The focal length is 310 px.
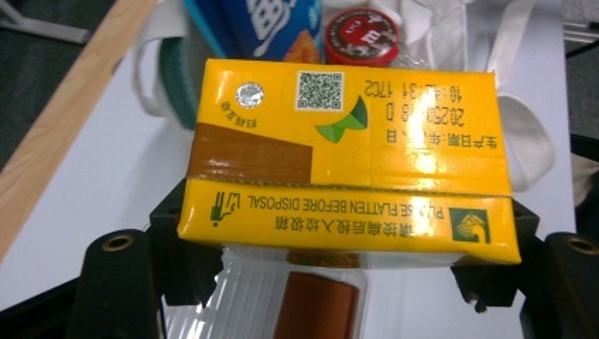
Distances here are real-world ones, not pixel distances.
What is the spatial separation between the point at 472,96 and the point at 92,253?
9.4cm

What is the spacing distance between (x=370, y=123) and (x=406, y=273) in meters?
0.220

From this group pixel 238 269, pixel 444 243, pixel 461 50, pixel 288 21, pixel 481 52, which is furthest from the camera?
pixel 481 52

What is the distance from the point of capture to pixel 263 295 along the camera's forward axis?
0.852 ft

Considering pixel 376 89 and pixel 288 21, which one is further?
pixel 288 21

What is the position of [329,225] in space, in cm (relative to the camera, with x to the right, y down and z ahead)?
(0.7, 1.2, 6.6)

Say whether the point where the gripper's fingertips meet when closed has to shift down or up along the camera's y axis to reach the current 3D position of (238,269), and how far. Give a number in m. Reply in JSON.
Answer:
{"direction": "down", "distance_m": 0.080}

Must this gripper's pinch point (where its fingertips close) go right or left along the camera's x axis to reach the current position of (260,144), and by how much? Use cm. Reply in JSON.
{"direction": "left", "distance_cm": 1.9}

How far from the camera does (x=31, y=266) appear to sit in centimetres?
28.9

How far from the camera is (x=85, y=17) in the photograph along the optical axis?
136.2cm

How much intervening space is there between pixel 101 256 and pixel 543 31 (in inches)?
17.90

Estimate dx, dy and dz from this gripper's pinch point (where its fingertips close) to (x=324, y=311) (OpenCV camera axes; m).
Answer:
(0.006, 0.083, 0.081)

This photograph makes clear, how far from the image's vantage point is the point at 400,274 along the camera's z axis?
25.6 centimetres

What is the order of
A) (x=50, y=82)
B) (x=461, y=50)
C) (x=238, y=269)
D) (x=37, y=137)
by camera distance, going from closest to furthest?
(x=461, y=50), (x=238, y=269), (x=37, y=137), (x=50, y=82)

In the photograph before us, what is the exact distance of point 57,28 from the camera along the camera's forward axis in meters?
1.315

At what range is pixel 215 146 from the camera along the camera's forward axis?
0.236 ft

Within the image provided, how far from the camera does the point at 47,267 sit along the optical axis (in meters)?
0.287

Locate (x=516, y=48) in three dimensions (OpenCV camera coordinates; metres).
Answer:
(0.228, -0.128, 0.320)

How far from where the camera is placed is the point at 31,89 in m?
1.226

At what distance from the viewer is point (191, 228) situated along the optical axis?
6.7cm

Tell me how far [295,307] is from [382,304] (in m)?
0.089

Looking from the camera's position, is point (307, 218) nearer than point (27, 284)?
Yes

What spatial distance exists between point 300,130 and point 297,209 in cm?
1.9

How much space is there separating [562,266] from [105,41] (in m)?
0.534

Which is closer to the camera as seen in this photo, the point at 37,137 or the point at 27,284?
the point at 27,284

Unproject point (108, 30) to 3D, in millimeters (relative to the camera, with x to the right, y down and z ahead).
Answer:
(-277, -202, 440)

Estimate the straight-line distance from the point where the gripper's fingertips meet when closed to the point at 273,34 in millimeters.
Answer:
131
